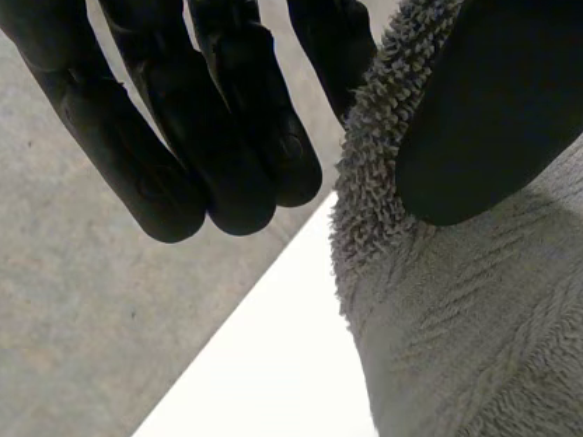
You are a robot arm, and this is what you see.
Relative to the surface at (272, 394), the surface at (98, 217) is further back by 0.10 metres.
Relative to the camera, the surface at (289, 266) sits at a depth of 0.71 metres.
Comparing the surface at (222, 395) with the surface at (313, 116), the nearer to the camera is the surface at (222, 395).
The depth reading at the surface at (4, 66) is 0.58 metres.
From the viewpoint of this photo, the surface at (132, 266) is 0.66 metres away.
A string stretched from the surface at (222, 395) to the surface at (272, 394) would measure 0.09 metres.
